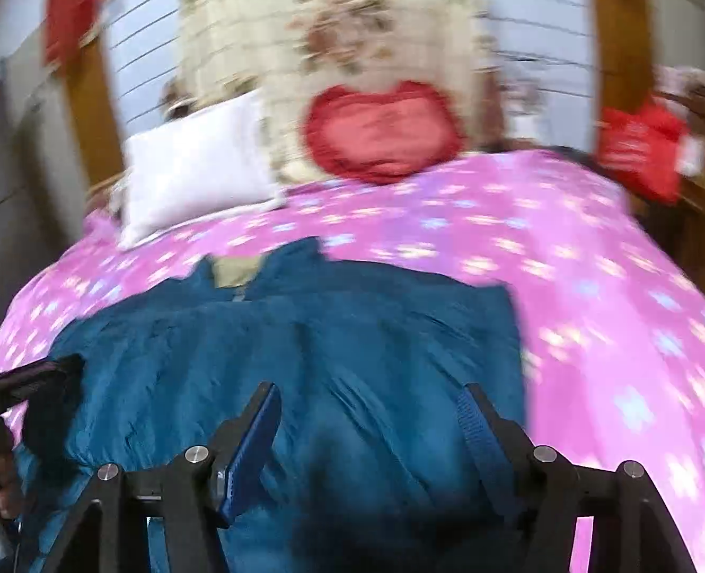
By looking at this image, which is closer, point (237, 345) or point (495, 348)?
point (495, 348)

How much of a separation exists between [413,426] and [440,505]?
51mm

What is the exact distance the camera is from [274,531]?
0.495 ft

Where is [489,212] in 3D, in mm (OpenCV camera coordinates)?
(239, -132, 528)

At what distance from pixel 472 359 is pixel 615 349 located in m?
0.191

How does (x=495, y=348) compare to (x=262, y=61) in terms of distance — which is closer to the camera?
(x=495, y=348)

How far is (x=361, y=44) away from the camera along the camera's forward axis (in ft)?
2.452

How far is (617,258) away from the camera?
1.198ft

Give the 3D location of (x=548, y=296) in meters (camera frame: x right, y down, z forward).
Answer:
(0.227, 0.008, 0.330)

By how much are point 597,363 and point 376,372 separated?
220mm

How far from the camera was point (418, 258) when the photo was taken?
16.99 inches

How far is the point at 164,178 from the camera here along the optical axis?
2.276 feet

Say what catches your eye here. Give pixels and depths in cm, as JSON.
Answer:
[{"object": "jacket", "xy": [307, 353], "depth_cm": 22.3}]

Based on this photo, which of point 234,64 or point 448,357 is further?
point 234,64

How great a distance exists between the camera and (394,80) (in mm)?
826

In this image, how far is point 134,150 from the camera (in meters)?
0.740

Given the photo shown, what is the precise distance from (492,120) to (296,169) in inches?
22.40

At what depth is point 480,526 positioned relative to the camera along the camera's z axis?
0.135 m
